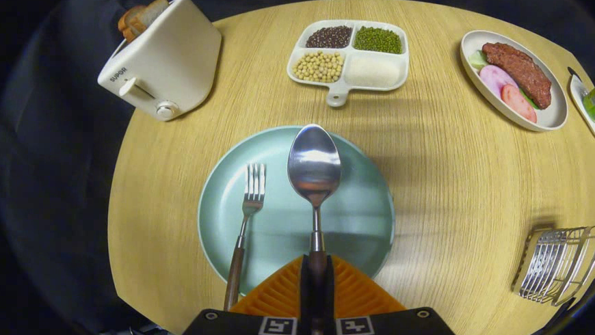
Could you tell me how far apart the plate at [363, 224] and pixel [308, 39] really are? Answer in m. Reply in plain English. As the crow flies, the plate at [363, 224] to pixel [308, 39] is 0.322m.
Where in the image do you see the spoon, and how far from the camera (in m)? [314, 169], 0.168m
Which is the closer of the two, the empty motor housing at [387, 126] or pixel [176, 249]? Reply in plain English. The camera can't see the empty motor housing from here.
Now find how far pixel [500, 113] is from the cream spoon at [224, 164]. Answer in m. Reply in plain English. I don't see any cream spoon in this image.
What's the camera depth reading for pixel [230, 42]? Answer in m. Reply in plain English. Pixel [230, 42] sits 0.393m from the camera.
